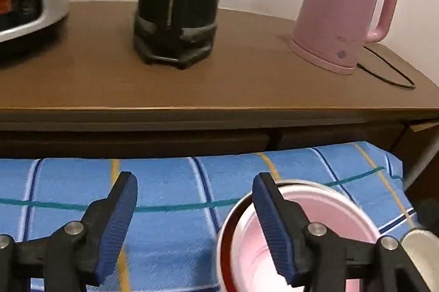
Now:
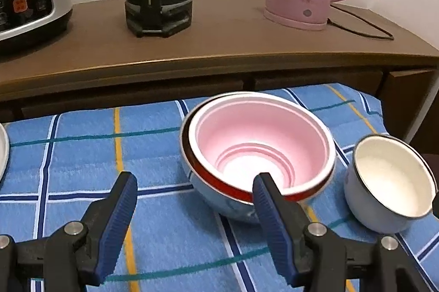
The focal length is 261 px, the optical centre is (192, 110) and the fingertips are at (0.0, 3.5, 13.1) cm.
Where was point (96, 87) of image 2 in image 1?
[92, 132]
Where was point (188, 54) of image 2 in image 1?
[210, 101]
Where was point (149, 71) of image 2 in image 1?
[161, 120]
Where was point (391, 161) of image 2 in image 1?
[419, 251]
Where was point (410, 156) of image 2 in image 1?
out of view
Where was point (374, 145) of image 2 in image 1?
[409, 238]
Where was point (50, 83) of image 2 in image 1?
[31, 119]
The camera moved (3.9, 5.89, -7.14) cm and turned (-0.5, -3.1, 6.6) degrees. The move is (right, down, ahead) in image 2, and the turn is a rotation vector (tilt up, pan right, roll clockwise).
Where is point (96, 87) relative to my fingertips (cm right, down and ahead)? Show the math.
Same point in image 1: (92, 132)
Lens distortion: small
Without the rotation = (92, 132) rotated by (0.5, 3.1, -6.6) degrees = (111, 140)
Disparity in y = 140 - 87 = 53 px
Pixels from centre = 140 - 110 = 30 px
Depth = (focal length * move down - pixels from centre * move ahead) / disparity = (261 * 5.89 - 30 * (-7.14)) / 53 = (1537.29 - (-214.2)) / 53 = 1751.49 / 53 = 33.0 cm
Right of the camera ~ -12.8 cm
Down from the camera ~ -3.0 cm
Offset = (right, down, depth) - fingertips = (-12.8, -3.0, 33.0) - (0.0, 3.5, 13.1) = (-12.8, -6.5, 19.9) cm
Is that point where the fingertips would close? no
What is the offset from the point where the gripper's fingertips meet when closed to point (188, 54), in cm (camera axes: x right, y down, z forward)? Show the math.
Same point in image 1: (210, 101)
Lens distortion: small
Without the rotation = (210, 101) rotated by (0.5, 3.1, -6.6) degrees = (223, 96)
Disparity in y = 96 - 54 = 42 px
Pixels from centre = 96 - 110 = -14 px
Depth = (focal length * move down - pixels from centre * move ahead) / disparity = (261 * 5.89 - (-14) * (-7.14)) / 42 = (1537.29 - 99.96) / 42 = 1437.33 / 42 = 34.2 cm
Right of the camera ~ -0.6 cm
Down from the camera ~ -7.5 cm
Offset = (right, down, depth) - fingertips = (-0.6, -7.5, 34.2) - (0.0, 3.5, 13.1) = (-0.6, -11.0, 21.1) cm
Is that point where the fingertips would close? no
